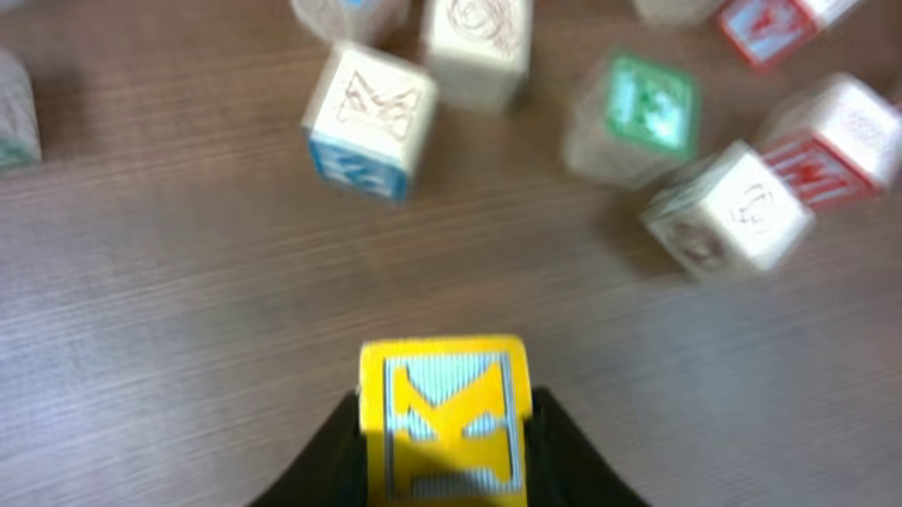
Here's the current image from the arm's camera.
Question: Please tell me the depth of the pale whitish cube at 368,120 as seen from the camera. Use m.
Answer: Depth: 0.132 metres.

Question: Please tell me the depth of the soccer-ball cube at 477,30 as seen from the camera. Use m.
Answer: Depth: 0.144 metres.

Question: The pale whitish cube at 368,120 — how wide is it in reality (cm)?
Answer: Maybe 3.4 centimetres.

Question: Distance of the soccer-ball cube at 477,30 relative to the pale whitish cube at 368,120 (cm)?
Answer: Best guess: 4.7 centimetres.

